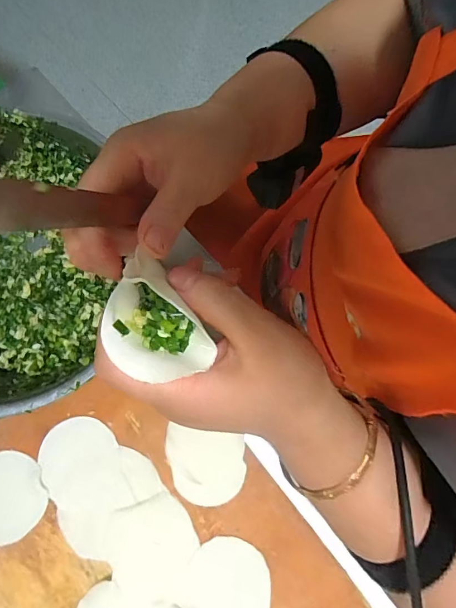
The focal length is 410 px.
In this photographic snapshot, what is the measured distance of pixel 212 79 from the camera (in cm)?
111.7

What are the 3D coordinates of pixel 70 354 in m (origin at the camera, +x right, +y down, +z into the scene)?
(-0.161, 0.048, 0.412)

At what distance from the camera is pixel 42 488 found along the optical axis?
40.2 cm

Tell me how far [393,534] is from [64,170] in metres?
0.407

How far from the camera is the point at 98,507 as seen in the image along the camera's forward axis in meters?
0.408

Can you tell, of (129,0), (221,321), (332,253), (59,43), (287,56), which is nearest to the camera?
(221,321)

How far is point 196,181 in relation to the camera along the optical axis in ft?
0.703

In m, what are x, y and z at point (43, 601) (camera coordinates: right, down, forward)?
(-0.168, 0.258, 0.399)

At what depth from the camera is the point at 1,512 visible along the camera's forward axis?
1.308ft

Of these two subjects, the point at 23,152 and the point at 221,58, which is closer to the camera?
the point at 23,152

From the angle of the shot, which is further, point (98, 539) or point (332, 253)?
point (98, 539)

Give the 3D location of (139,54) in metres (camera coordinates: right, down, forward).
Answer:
(-0.266, -0.757, 1.112)

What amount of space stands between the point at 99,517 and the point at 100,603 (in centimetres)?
6.6

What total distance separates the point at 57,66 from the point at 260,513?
121.0cm

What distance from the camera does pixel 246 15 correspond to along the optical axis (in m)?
1.173

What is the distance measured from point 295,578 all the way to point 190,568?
9.4 centimetres

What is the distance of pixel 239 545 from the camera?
42.5 cm

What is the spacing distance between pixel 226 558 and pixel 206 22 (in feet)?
4.340

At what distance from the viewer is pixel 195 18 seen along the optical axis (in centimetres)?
114.9

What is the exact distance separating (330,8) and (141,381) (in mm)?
297

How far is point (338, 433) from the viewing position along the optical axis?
0.786 ft

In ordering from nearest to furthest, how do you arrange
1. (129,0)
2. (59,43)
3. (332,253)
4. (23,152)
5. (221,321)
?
(221,321) < (332,253) < (23,152) < (59,43) < (129,0)
